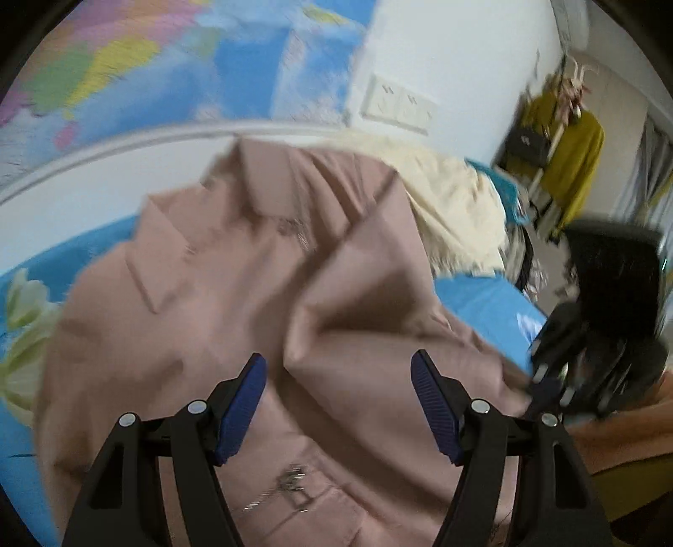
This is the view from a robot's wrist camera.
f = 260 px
Can you tell if the cream fluffy blanket seen at x=454, y=203 is more than 20 centimetres away from the camera? True or false?
True
Can you tell if the large dusty-pink coat seen at x=235, y=273 is more than 44 centimetres away from the camera? True or false?
False
Can you tell if pixel x=217, y=329 is more than 41 centimetres away from the camera? True or false?
False
Can you tell if the blue bed sheet seen at x=483, y=294 is more than 30 centimetres away from the camera? True or false?
True
Can you tell if pixel x=389, y=167 is more than 14 centimetres away from the camera? True or false?
True
Can you tell if pixel x=376, y=505 is more than 30 centimetres away from the camera? True or false?
False
Need to know the nearer one: pixel x=279, y=184 or pixel x=533, y=142.
Pixel x=279, y=184
Distance of pixel x=329, y=281 from the lens in cm? A rough figure will do. Say it as you would aloud.
Twenty-one centimetres
